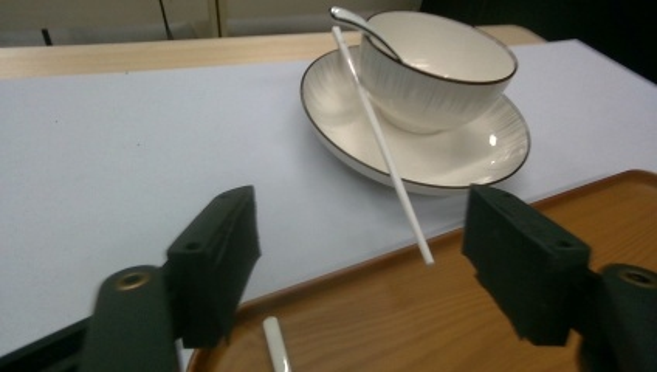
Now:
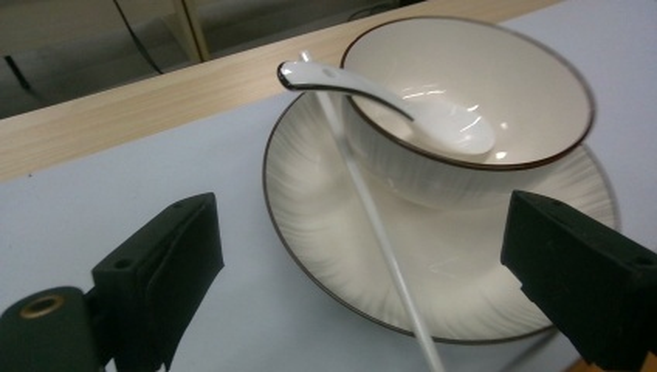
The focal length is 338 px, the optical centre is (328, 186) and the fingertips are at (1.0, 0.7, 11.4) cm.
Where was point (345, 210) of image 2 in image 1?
[348, 127]
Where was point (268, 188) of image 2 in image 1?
[305, 99]
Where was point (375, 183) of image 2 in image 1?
[378, 109]
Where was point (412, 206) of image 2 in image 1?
[398, 129]
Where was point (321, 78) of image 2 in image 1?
[354, 18]
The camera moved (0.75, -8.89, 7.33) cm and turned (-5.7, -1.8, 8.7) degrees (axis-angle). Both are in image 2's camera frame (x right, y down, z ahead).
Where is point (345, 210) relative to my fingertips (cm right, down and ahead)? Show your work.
Same point in image 1: (348, 127)
Lens distortion: small
Without the rotation = (348, 127) rotated by (5.7, 1.8, -8.7) degrees = (347, 88)
Shift in y = 88 - 210 = -122 px
Pixels from centre = 88 - 186 = -98 px
Depth = (focal length * move down - pixels from centre * move ahead) / shift = (338 * (-8.89) - (-98) * 7.33) / (-122) = (-3004.82 - (-718.34)) / (-122) = -2286.48 / (-122) = 18.7 cm
Right of the camera = (x - centre x) * depth / focal length = (345 - 328) * 18.7 / 338 = 0.9 cm
Down from the camera = (y - centre y) * depth / focal length = (210 - 186) * 18.7 / 338 = 1.3 cm
Offset = (right, down, depth) - fingertips = (0.9, 1.3, 18.7) - (1.0, 0.7, 11.4) = (-0.1, 0.6, 7.3) cm
Is that point where the fingertips would close? no
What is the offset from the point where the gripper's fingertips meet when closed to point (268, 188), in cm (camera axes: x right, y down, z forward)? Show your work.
Same point in image 1: (305, 99)
Lens distortion: small
Without the rotation = (305, 99) rotated by (5.7, 1.8, -8.7) degrees = (299, 66)
Shift in y = 66 - 188 = -122 px
Pixels from centre = 66 - 186 = -120 px
Depth = (focal length * move down - pixels from centre * move ahead) / shift = (338 * (-8.89) - (-120) * 7.33) / (-122) = (-3004.82 - (-879.6)) / (-122) = -2125.22 / (-122) = 17.4 cm
Right of the camera = (x - centre x) * depth / focal length = (268 - 328) * 17.4 / 338 = -3.1 cm
Down from the camera = (y - centre y) * depth / focal length = (188 - 186) * 17.4 / 338 = 0.1 cm
Offset = (right, down, depth) - fingertips = (-3.1, 0.1, 17.4) - (1.0, 0.7, 11.4) = (-4.1, -0.6, 6.0) cm
Is that point where the fingertips would close? no
